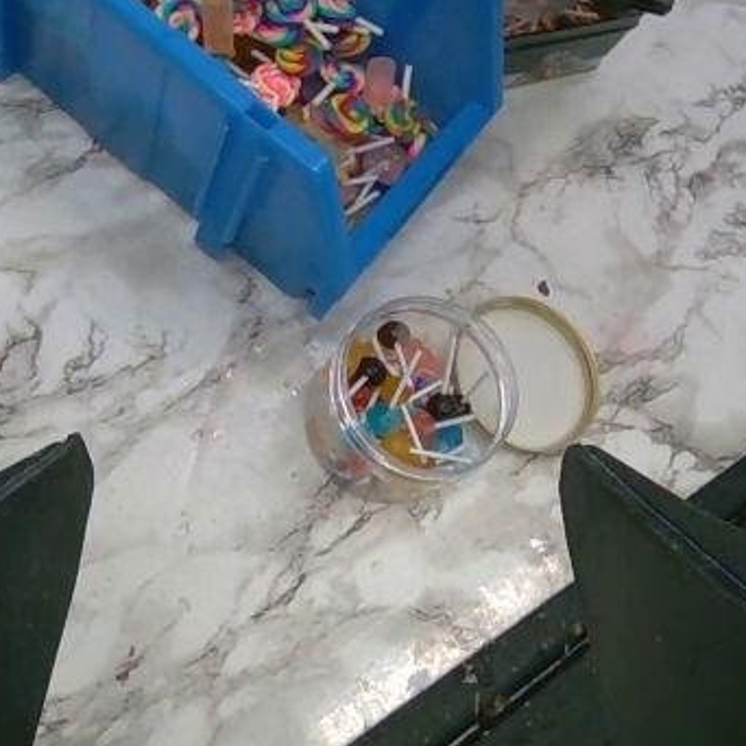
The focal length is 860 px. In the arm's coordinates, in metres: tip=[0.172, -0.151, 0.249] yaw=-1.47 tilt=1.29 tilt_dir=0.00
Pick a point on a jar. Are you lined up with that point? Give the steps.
Jar: at (382, 459)
Spot straight below the gripper: (159, 608)
Offset right in the picture: about 0.080 m
Offset up in the picture: about 0.058 m
Picture right, in the arm's axes = (cos(yaw), sin(yaw)) = (cos(-1.47), sin(-1.47)) = (0.101, -0.995)
Picture up, in the arm's axes = (-sin(yaw), cos(yaw)) = (0.995, 0.101)
Move = offset right * picture right + offset up * picture up = 0.080 * (0.101, -0.995) + 0.058 * (0.995, 0.101) = (0.066, -0.074) m
Target = tip + move = (0.172, -0.151) + (0.066, -0.074) = (0.238, -0.225) m
Length of the move = sqrt(0.066^2 + (-0.074)^2) = 0.099 m
Lined up (within 0.02 m)? 0.099 >= 0.02, so no
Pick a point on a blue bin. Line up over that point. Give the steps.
Blue bin: at (46, 18)
Spot straight below the gripper: (159, 608)
Offset right in the picture: about -0.077 m
Offset up in the picture: about 0.230 m
Picture right, in the arm's axes = (cos(yaw), sin(yaw)) = (cos(-1.47), sin(-1.47)) = (0.101, -0.995)
Picture up, in the arm's axes = (-sin(yaw), cos(yaw)) = (0.995, 0.101)
Move = offset right * picture right + offset up * picture up = -0.077 * (0.101, -0.995) + 0.230 * (0.995, 0.101) = (0.221, 0.100) m
Target = tip + move = (0.172, -0.151) + (0.221, 0.100) = (0.393, -0.051) m
Length of the move = sqrt(0.221^2 + 0.100^2) = 0.243 m
Already lined up (within 0.02 m)? 0.243 >= 0.02, so no
